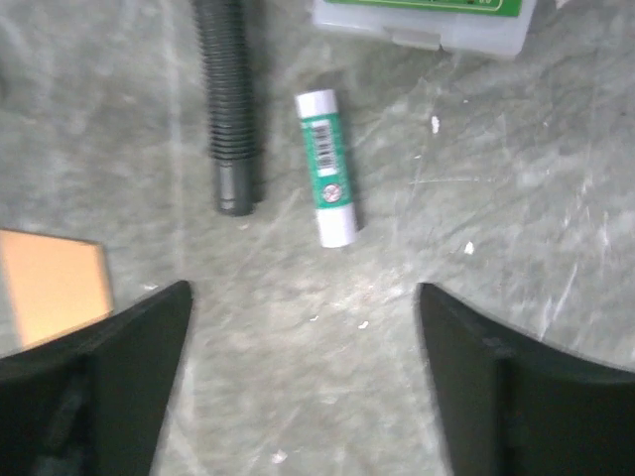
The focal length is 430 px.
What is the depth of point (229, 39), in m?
0.210
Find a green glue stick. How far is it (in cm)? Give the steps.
Pixel: (317, 103)
Edges: (314, 91), (341, 246)
Apparent size = √((341 − 314)² + (246 − 91)²) = 157 px
Physical size ≈ 8.3 cm
Depth = focal length × physical size ÷ apparent size = 430 × 8.3 ÷ 157 = 22.7 cm
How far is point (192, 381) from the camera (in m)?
0.330
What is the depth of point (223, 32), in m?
0.209
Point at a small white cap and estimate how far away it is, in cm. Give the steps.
Pixel: (337, 218)
Edges: (334, 208), (341, 246)
Apparent size = √((341 − 334)² + (246 − 208)²) = 39 px
Physical size ≈ 2.2 cm
Depth = focal length × physical size ÷ apparent size = 430 × 2.2 ÷ 39 = 24.3 cm
